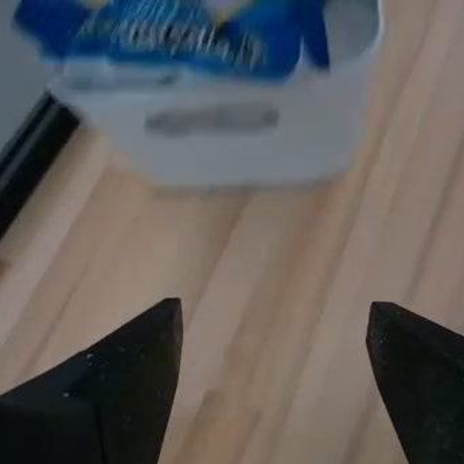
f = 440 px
<question>tcp to the white bin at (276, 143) along the approach axis, how far
No need to be exact. Tell me briefly.</question>
<answer>Estimated 105 mm.</answer>
<question>To get the white bin straight ahead of the gripper, up or down in its camera view? Tell me briefly.</question>
<answer>Shift up, then it points at the white bin.</answer>
